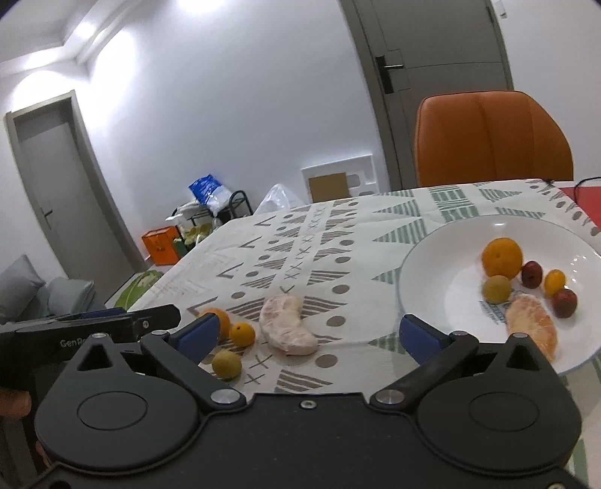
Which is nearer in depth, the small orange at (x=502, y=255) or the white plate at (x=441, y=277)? the small orange
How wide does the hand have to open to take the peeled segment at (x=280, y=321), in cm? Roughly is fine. 4 cm
